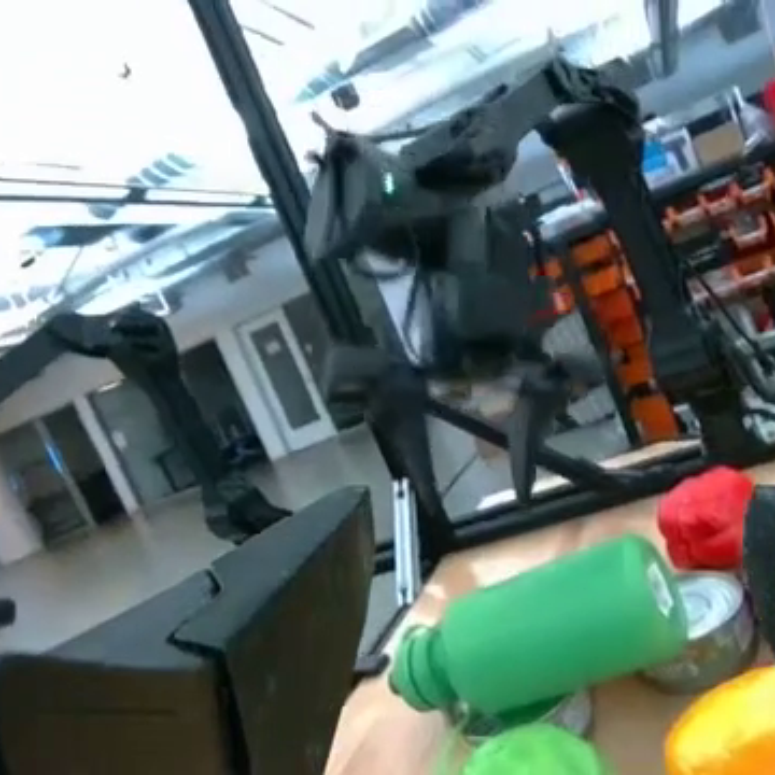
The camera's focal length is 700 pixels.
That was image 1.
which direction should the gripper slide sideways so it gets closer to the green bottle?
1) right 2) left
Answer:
1
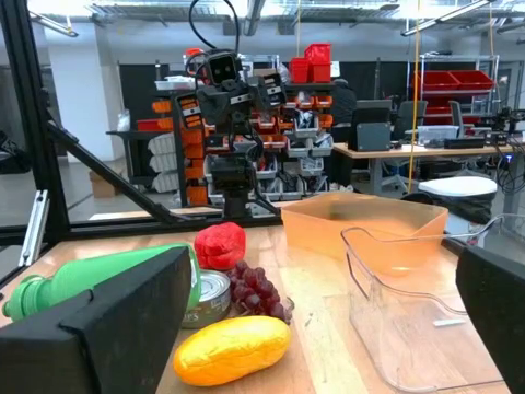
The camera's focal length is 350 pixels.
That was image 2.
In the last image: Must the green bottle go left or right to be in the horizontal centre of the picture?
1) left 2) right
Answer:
2
